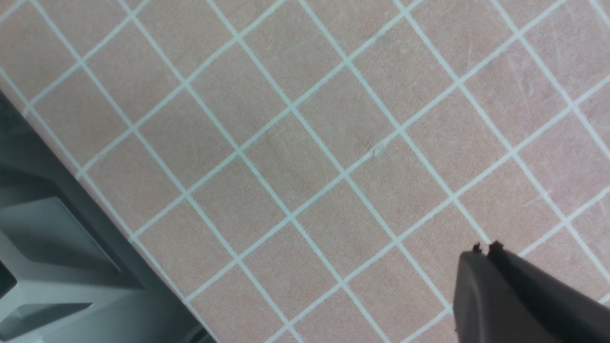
Q: between the spot at (93, 242) and the spot at (278, 181) which is further from camera
Use a full sentence.
A: Of the two, the spot at (93, 242) and the spot at (278, 181), the farther is the spot at (93, 242).
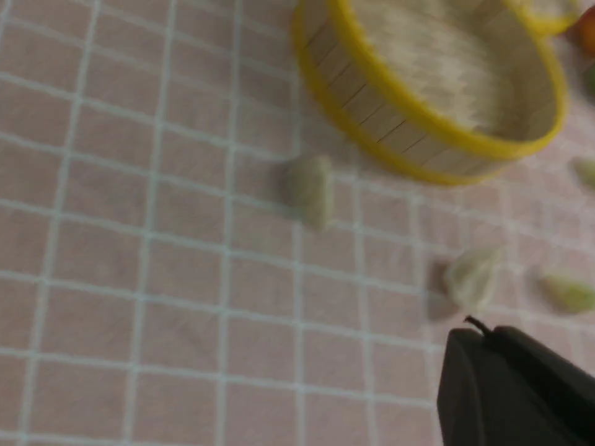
Q: between the spot at (555, 306) and the spot at (22, 302) which is further from camera
Use a full sentence.
A: Of the two, the spot at (555, 306) and the spot at (22, 302), the farther is the spot at (555, 306).
